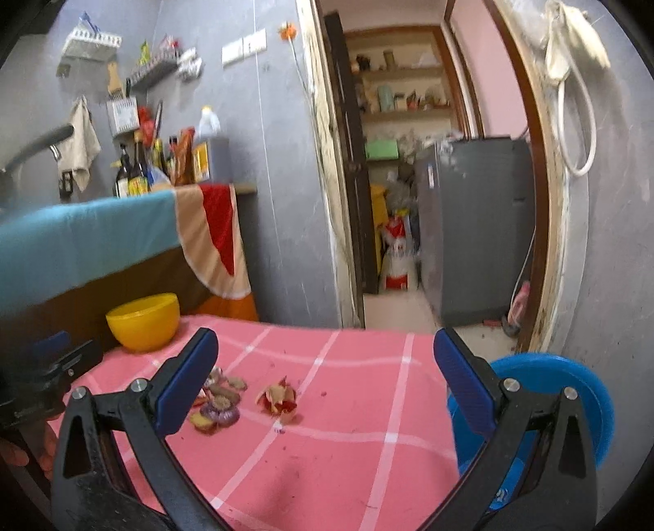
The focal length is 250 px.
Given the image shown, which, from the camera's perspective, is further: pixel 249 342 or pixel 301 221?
pixel 301 221

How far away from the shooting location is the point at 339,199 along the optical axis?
68.4 centimetres

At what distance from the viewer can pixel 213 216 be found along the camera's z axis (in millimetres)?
529

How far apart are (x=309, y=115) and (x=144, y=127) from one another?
2.237ft

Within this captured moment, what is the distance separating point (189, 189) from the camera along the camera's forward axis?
0.451m

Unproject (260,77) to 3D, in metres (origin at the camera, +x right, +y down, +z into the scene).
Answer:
(-0.191, -0.562, 0.610)

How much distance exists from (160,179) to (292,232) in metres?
0.451

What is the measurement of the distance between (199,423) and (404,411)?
187 millimetres

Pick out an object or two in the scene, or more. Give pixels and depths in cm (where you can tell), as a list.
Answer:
- blue bucket (550, 371)
- separate red wrapper (280, 400): 19.7 cm

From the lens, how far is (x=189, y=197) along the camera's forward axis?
45.0 cm

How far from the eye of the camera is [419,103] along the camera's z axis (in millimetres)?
1553

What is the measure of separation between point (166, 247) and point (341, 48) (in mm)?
1618

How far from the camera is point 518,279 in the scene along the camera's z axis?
842mm

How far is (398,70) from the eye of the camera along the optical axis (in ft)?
4.849

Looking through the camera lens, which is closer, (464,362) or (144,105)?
(464,362)

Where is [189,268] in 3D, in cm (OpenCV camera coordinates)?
(-28.5, 1.8, 48.5)

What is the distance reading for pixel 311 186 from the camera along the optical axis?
0.677 m

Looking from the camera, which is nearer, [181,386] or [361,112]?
[181,386]
